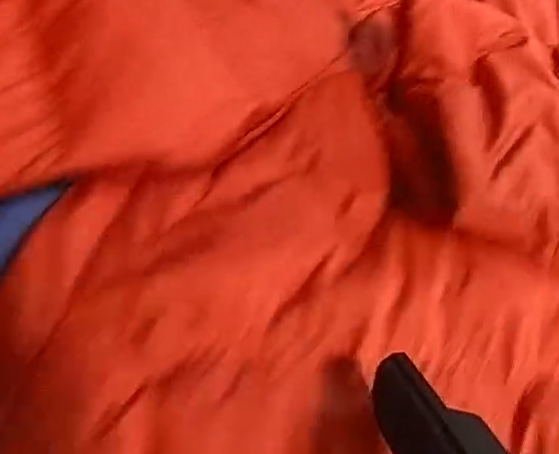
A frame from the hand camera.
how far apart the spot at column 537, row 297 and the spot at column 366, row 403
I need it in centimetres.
7.1 centimetres
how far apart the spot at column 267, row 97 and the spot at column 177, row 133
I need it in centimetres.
4.2 centimetres
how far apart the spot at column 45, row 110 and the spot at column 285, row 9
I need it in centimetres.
11.0 centimetres
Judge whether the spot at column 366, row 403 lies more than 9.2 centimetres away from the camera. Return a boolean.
True
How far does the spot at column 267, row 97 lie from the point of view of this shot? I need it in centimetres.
17.7 centimetres
